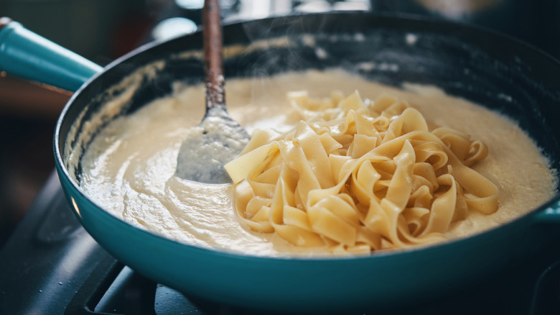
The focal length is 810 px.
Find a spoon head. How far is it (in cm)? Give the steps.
Position in the image: (211, 149)
Edges: (187, 179), (233, 120)
Span in pixels = √((233 − 187)² + (179 − 120)²) = 75 px
Physical span ≈ 4.3 cm
Depth = focal length × physical span / span in pixels = 810 × 4.3 / 75 = 46.4 cm
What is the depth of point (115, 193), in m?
0.45
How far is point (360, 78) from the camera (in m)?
0.57
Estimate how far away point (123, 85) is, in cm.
50.5
